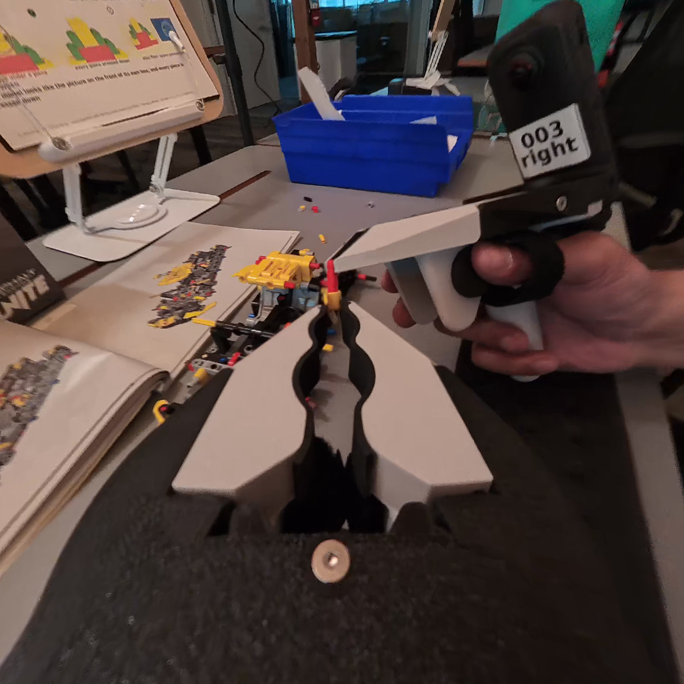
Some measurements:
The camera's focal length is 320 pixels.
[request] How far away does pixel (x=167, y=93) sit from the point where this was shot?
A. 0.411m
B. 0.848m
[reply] A
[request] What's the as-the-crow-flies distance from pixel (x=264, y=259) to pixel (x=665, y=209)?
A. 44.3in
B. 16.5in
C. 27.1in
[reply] A
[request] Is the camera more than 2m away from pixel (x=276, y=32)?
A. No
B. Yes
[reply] B
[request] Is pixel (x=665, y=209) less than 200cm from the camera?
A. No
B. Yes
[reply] B
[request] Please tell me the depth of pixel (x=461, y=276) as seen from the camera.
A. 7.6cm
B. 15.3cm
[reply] B
